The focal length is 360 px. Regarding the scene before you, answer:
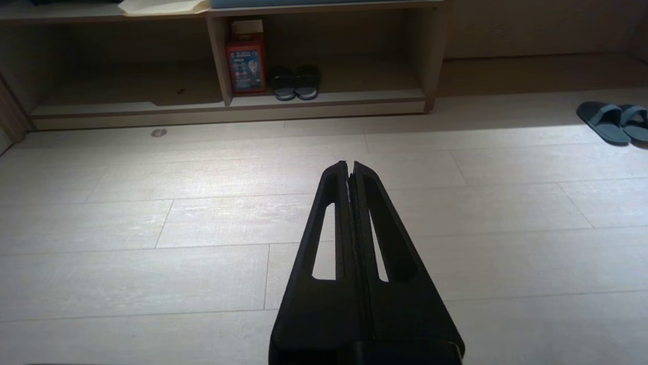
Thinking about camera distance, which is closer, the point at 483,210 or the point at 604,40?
the point at 483,210

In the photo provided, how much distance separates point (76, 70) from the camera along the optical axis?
5.453 feet

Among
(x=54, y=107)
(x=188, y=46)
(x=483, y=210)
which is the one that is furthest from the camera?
(x=188, y=46)

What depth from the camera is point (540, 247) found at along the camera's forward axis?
0.94 metres

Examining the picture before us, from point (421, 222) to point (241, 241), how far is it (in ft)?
1.67

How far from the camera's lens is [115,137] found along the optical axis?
54.12 inches

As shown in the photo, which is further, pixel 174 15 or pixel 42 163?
pixel 42 163

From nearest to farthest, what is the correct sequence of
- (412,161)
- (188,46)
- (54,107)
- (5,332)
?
(5,332), (412,161), (54,107), (188,46)

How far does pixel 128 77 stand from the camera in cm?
161.3

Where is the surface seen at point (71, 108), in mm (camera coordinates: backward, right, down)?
(-1407, -1020, -298)

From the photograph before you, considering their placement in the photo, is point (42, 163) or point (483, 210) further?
point (42, 163)

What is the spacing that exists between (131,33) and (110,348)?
1.47 meters

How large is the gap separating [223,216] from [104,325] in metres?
0.40

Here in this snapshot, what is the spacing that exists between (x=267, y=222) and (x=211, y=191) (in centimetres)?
23.9

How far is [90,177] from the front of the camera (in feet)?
3.91

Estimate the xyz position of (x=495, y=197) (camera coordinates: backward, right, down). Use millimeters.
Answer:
(-1088, 525, 46)

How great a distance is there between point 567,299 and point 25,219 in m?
1.50

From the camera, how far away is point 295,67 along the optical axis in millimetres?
1655

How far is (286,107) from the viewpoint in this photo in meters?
1.41

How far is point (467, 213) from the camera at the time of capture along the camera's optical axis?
1.04m

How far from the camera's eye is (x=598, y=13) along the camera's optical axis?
5.751 feet

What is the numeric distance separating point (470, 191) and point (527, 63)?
110.4cm

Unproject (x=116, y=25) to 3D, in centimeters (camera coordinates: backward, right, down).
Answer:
(-161.4, -95.5, -72.1)
